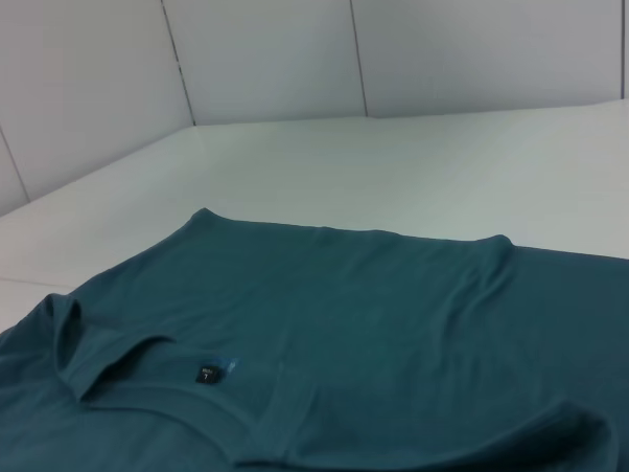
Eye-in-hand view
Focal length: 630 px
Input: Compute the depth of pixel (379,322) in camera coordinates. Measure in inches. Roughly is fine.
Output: 19
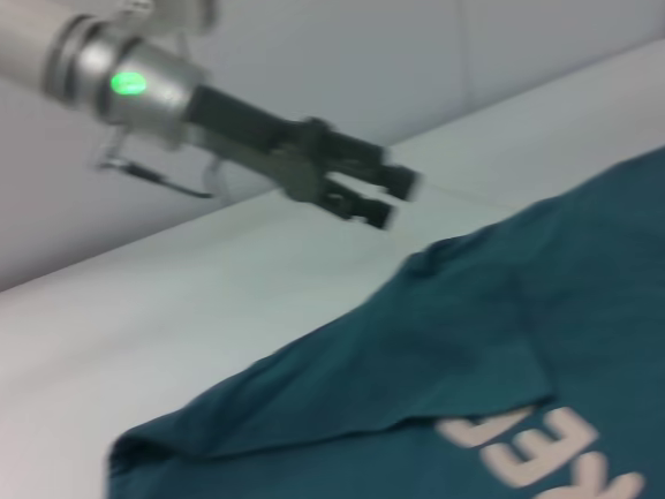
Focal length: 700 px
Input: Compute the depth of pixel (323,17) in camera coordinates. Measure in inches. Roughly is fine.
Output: 34
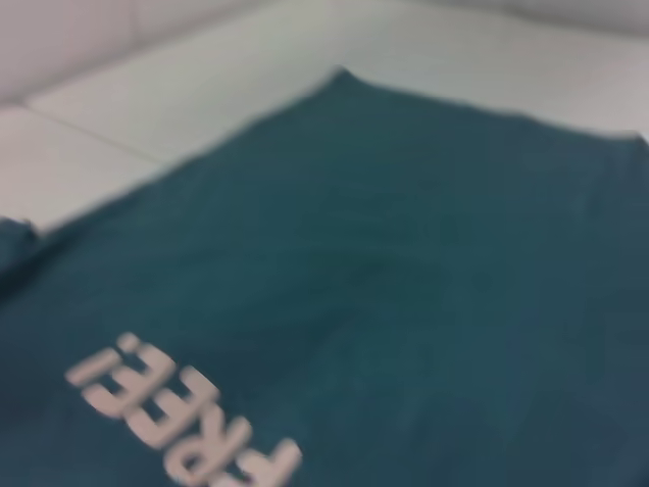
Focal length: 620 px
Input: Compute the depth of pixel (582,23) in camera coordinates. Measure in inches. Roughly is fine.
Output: 35
